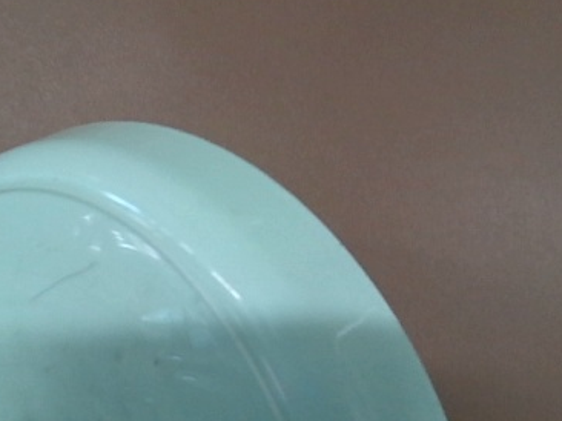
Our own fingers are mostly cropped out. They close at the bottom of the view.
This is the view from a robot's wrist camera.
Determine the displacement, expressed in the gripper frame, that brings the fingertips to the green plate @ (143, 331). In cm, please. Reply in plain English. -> In gripper coordinates, the offset from the fingertips to the green plate @ (143, 331) is 0.6 centimeters to the left, 4.1 centimeters up and 5.7 centimeters back.
